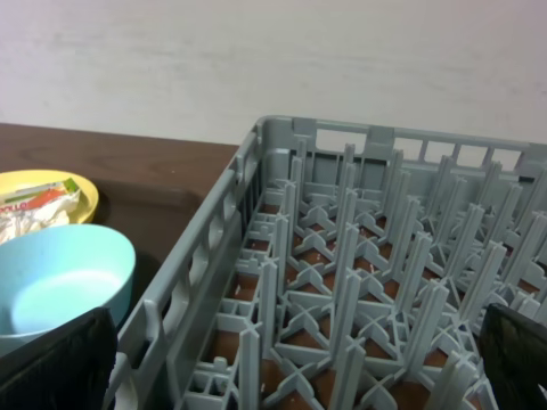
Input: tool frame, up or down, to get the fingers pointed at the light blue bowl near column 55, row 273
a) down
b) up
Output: a) down
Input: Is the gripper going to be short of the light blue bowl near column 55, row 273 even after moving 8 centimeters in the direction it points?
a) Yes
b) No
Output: a) Yes
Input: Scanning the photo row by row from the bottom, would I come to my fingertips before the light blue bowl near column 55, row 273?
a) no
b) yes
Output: b) yes
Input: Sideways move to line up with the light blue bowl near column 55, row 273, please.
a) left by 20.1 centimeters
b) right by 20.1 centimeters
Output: a) left by 20.1 centimeters
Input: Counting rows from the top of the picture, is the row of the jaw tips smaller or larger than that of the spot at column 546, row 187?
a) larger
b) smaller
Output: a) larger
